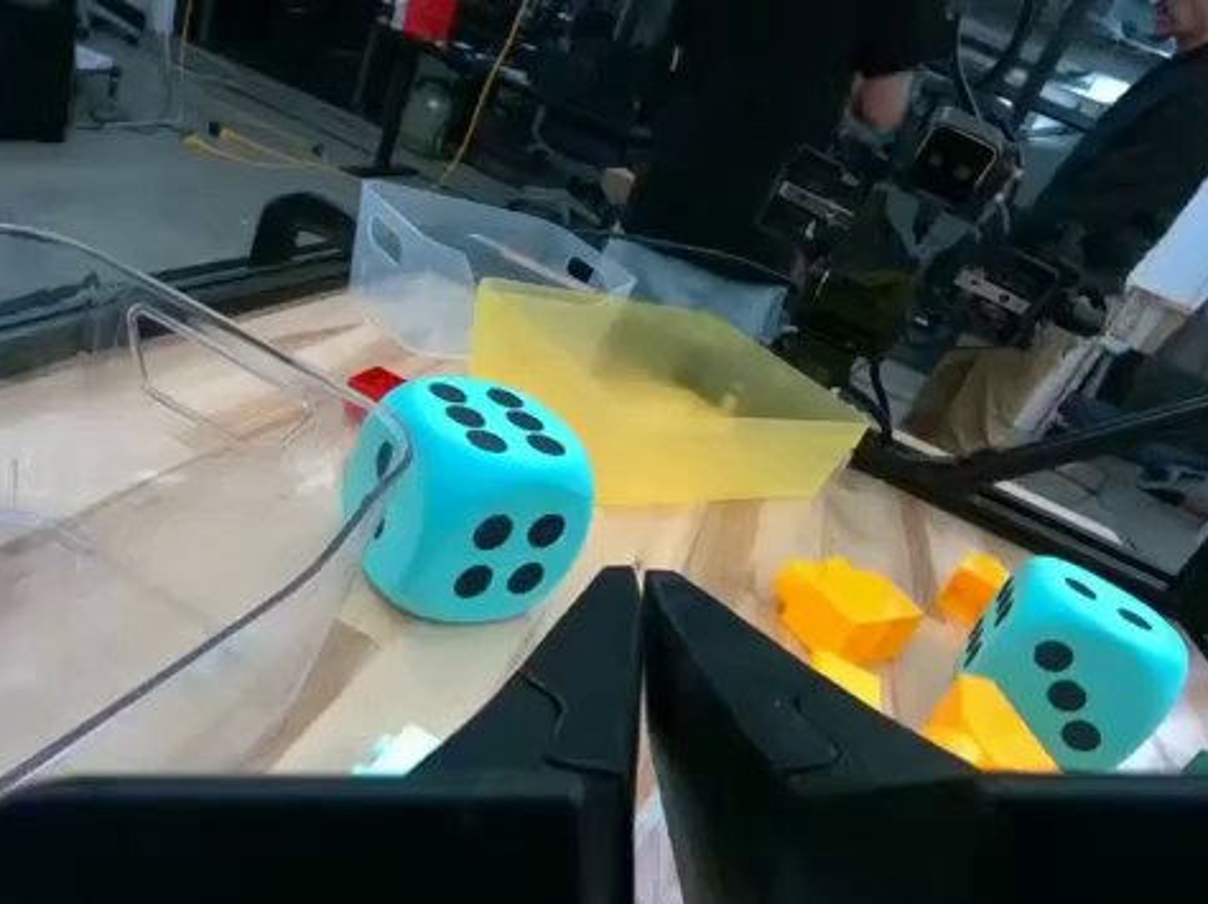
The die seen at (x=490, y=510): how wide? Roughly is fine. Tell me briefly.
The real-world width of the die seen at (x=490, y=510) is close to 81 mm.
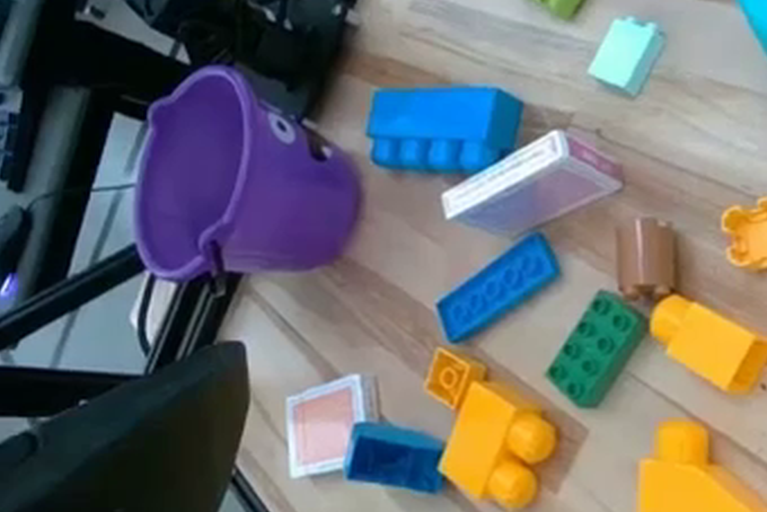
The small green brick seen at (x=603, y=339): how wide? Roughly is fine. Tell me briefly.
The real-world width of the small green brick seen at (x=603, y=339) is close to 35 mm.
